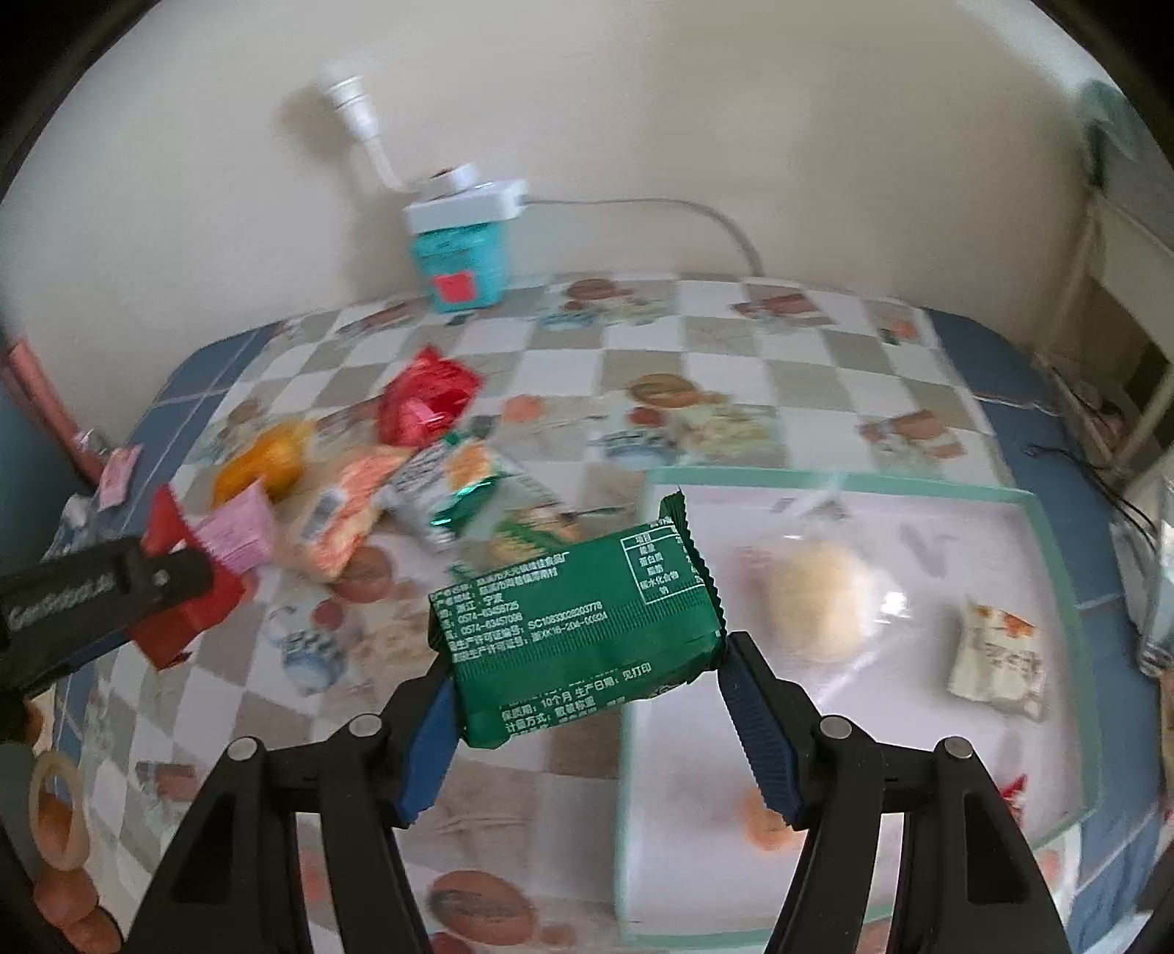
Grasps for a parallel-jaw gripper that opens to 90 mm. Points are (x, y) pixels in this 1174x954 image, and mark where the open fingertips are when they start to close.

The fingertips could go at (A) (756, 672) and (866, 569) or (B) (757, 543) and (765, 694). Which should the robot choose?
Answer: A

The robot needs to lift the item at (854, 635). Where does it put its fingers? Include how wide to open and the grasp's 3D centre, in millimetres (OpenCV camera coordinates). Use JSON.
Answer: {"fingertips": [[760, 564], [866, 663]], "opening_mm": 76, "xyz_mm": [109, 48, 202]}

